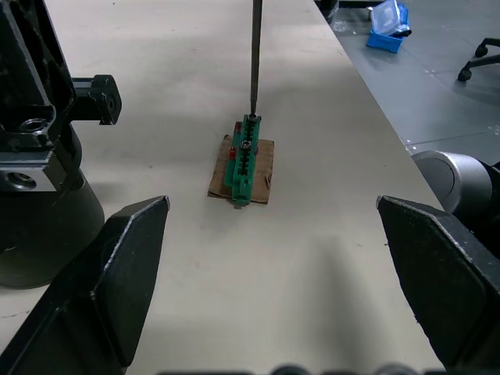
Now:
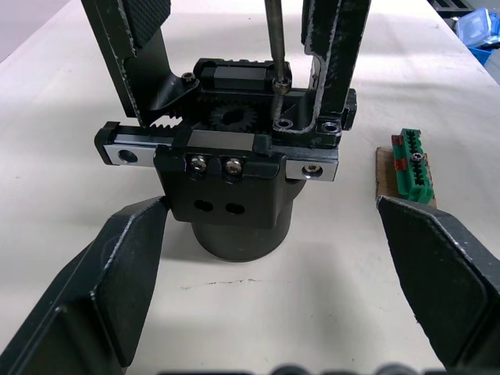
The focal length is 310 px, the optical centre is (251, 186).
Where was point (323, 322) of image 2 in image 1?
hidden
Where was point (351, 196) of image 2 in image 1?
[182, 194]
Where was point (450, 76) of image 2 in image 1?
[311, 59]
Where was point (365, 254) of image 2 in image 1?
[182, 259]
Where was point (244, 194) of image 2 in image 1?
out of view
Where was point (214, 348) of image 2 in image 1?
out of view
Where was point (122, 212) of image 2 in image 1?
on the gripper
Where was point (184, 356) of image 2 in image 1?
out of view
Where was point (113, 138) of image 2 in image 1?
out of view
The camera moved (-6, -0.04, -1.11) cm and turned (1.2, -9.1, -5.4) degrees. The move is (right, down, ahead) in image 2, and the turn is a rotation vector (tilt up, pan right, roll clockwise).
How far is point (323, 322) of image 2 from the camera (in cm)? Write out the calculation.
In image 1: hidden, so can't triangulate
Depth by eye ≈ 11.6 cm
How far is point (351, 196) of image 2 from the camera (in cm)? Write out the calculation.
In image 1: (182, 194)
Lens distortion: small
Without the rotation = (182, 194) rotated by (-1.2, 9.1, 5.4) degrees = (231, 196)
Parallax in x = 231 - 351 = -120 px
Pixels from centre = 231 - 251 = -20 px
Depth = (focal length · move right - pixels from centre · move ahead) / parallax = (310 · (-6) - (-20) · (-1.11)) / (-120) = (-1860 - 22.2) / (-120) = -1882.2 / (-120) = 15.7 cm
